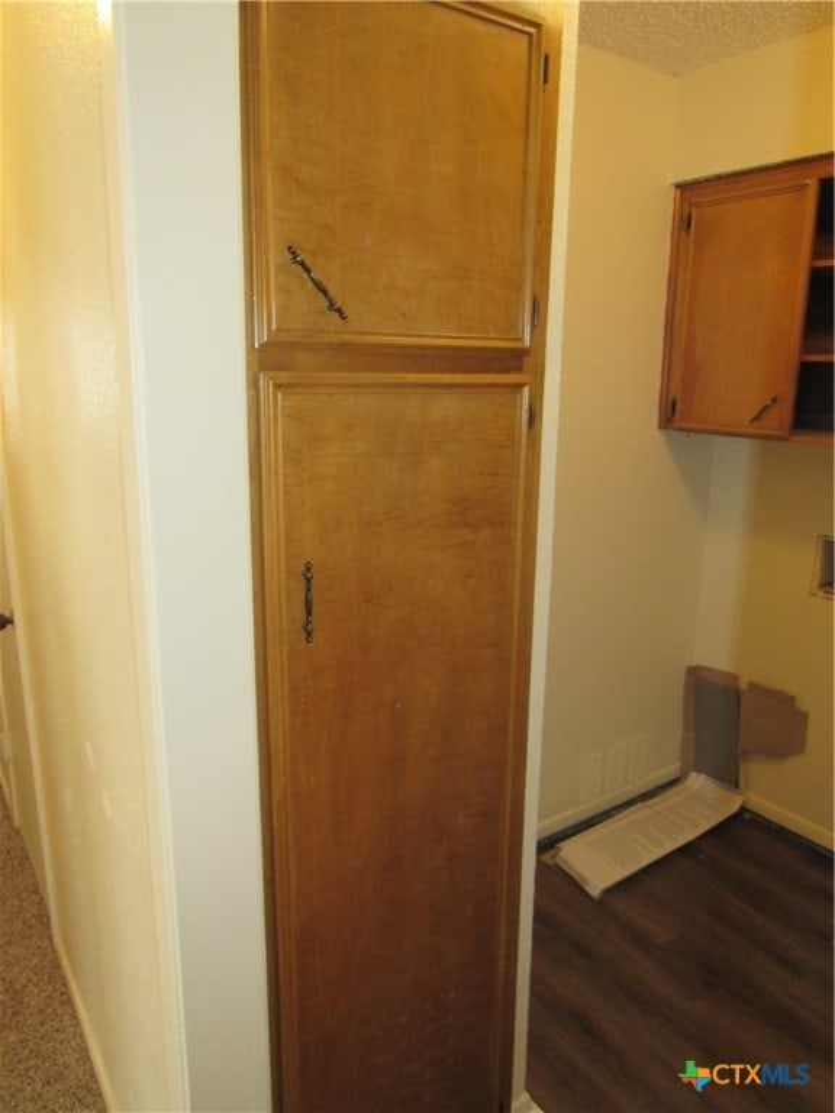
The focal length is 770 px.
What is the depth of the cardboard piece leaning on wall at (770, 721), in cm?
283.8
